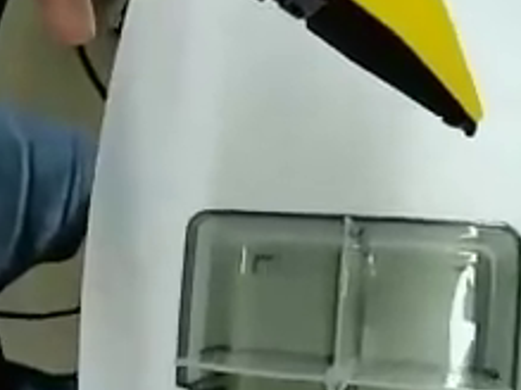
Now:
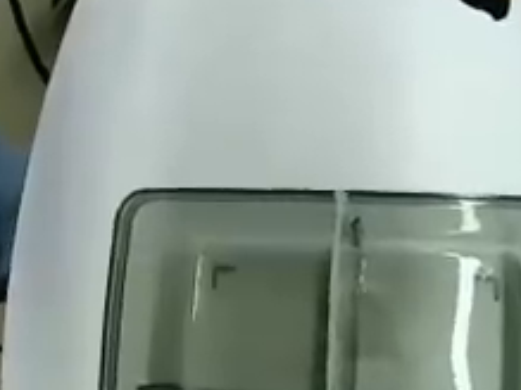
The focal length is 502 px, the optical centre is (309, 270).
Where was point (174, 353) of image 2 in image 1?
[226, 323]
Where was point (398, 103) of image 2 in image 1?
[398, 126]
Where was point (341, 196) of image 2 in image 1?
[348, 218]
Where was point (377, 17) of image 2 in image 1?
hidden
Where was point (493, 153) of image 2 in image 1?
[472, 169]
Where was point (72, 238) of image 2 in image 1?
[138, 231]
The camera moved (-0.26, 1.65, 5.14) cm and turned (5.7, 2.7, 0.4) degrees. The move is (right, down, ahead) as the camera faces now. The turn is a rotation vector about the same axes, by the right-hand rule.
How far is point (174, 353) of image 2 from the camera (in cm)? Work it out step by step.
In image 1: (226, 323)
Lens distortion: small
Without the rotation = (226, 323) rotated by (-5.7, -2.7, -0.4) degrees = (201, 376)
Disparity in x = 201 - 174 = 27 px
Pixels from centre = 201 - 309 = -108 px
Depth = (focal length * move right - pixels from centre * move ahead) / disparity = (502 * (-0.26) - (-108) * 5.14) / 27 = (-130.52 - (-555.12)) / 27 = 424.6 / 27 = 15.7 cm
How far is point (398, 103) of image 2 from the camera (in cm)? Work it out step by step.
In image 1: (398, 126)
Lens distortion: too large to triangulate
Depth by eye: about 16.7 cm
